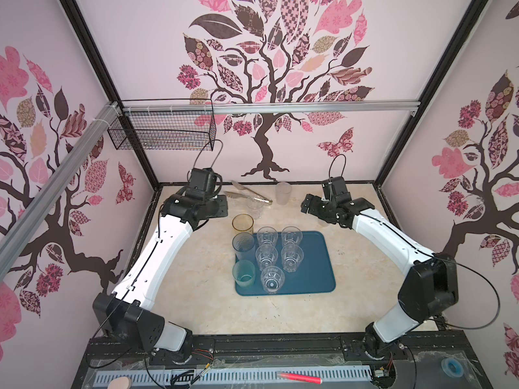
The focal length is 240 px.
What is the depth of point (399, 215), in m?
1.148
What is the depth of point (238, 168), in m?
1.212
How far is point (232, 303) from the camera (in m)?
0.860
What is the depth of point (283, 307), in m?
0.846
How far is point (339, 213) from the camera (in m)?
0.633
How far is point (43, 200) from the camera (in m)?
0.587
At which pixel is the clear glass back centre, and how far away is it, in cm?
(255, 206), 112.4 cm
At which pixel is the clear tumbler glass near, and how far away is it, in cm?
(290, 254), 94.9 cm
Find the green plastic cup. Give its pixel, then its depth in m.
(243, 270), 0.866 m
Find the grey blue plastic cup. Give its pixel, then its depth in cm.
(243, 243), 92.0 cm
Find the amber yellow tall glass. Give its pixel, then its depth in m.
(241, 222), 0.917 m
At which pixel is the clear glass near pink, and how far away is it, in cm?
(266, 236), 97.8 cm
